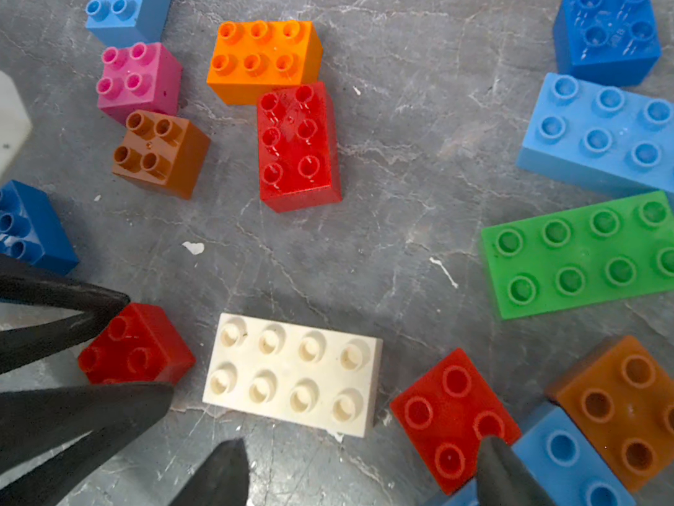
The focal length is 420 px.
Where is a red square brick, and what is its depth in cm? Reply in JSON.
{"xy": [447, 404], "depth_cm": 14.2}
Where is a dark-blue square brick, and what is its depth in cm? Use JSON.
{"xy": [608, 32], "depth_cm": 15.9}
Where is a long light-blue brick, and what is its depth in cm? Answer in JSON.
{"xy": [627, 141], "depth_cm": 15.1}
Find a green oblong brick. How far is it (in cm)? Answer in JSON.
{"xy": [586, 252], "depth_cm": 14.4}
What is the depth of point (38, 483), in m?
0.14
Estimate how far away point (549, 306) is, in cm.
14.2
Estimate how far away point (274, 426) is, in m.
0.17
